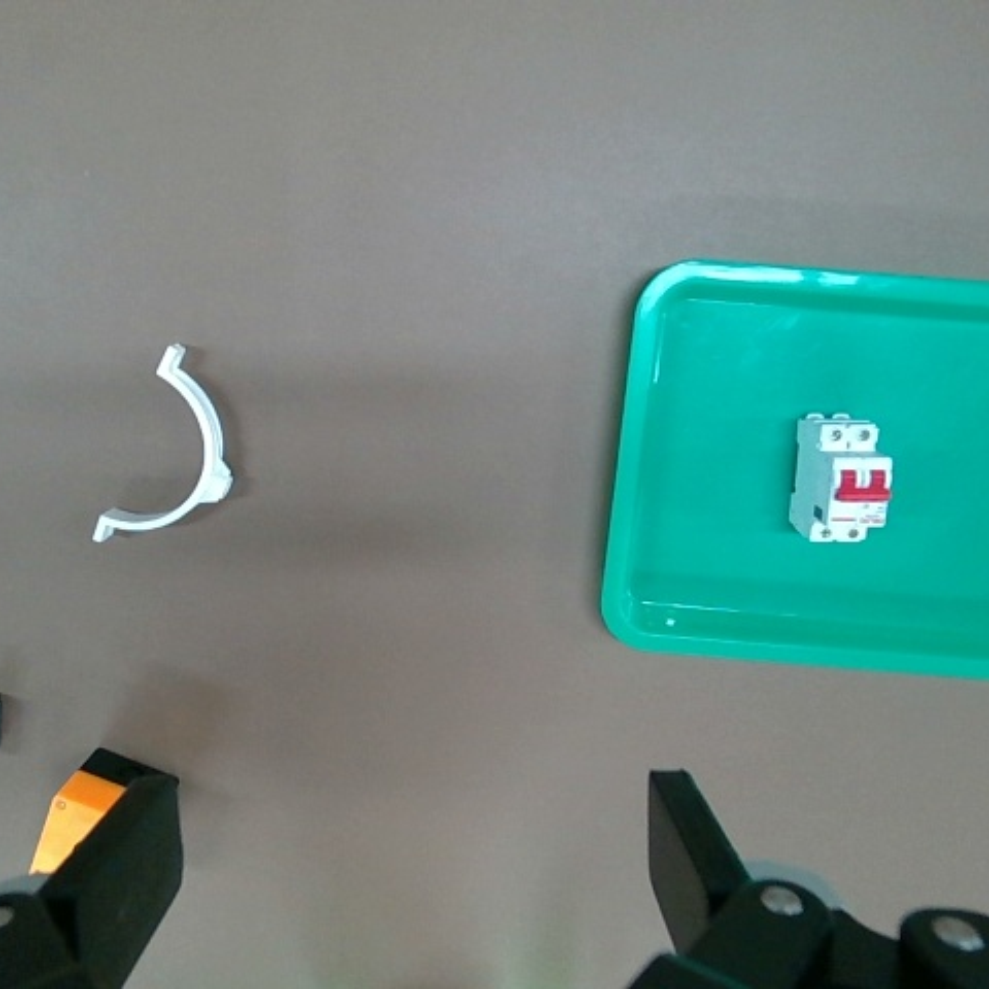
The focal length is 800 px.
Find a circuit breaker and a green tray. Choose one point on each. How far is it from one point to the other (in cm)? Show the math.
Circuit breaker: pixel (843, 474), depth ≈ 48.1 cm
Green tray: pixel (985, 382), depth ≈ 52.7 cm
Difference across the image ≈ 13.4 cm
Depth difference = 52.7 − 48.1 = 4.6 cm
Total distance = √(difference across the image² + depth difference²) = √(13.4² + 4.6²) = 14.2 cm
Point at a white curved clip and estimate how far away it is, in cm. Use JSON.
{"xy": [217, 479], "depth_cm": 54.9}
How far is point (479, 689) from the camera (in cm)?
60.0
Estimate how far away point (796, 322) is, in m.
0.524
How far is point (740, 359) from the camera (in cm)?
53.2
